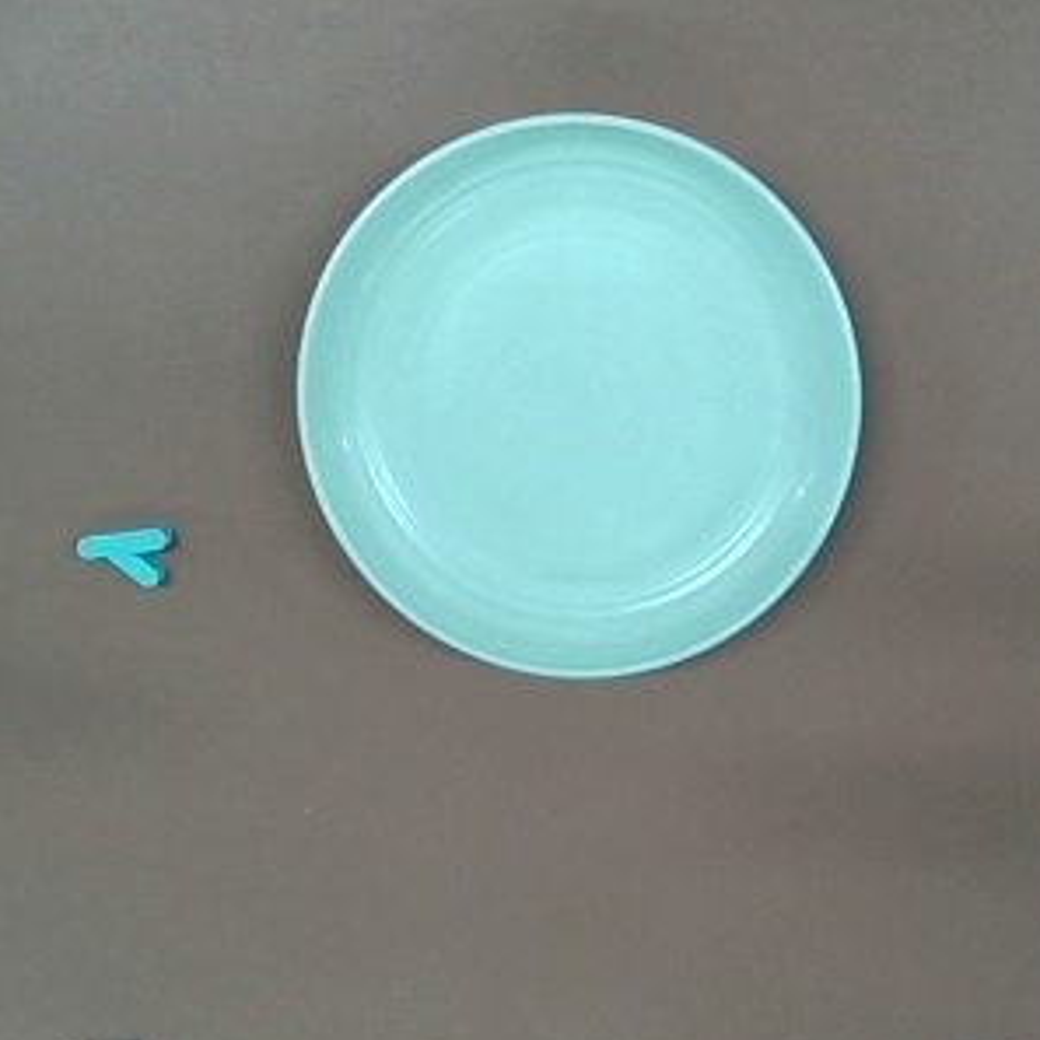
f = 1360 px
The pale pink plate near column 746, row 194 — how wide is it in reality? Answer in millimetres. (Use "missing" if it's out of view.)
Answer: missing
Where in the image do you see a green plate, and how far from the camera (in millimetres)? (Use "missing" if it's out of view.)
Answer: column 579, row 400, 497 millimeters
